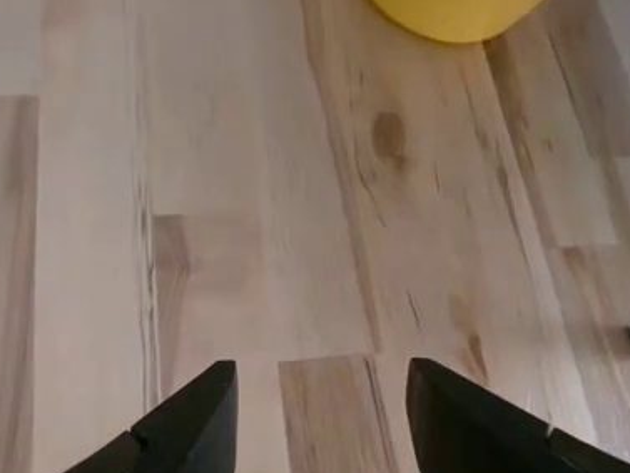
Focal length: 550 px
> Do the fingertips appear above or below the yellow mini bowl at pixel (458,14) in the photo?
below
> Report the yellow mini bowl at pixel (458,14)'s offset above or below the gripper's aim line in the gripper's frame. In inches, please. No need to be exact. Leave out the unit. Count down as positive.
-3
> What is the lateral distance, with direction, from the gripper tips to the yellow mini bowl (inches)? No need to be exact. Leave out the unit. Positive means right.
+3
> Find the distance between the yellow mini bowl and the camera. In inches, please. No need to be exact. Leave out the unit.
10
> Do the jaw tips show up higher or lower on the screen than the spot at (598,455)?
higher
